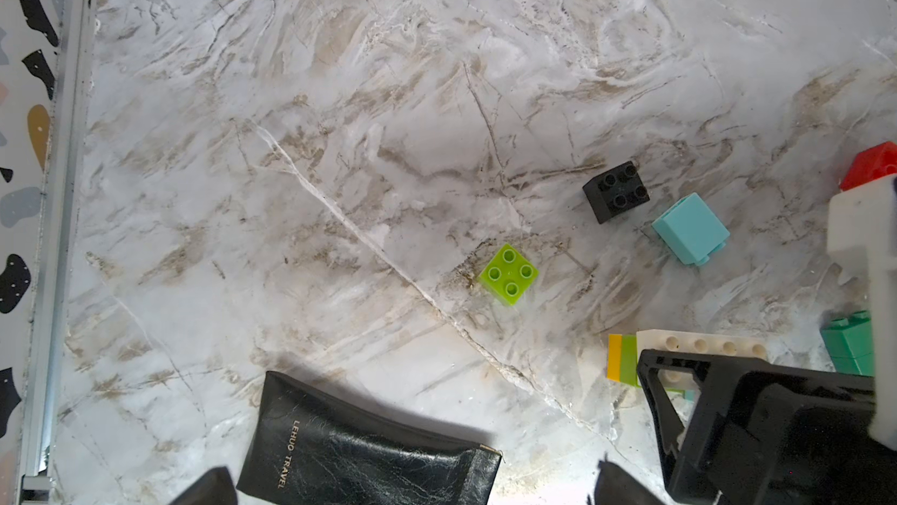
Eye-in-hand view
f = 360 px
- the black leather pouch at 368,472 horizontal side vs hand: left
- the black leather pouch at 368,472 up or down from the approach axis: down
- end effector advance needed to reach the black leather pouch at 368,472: 0.106 meters
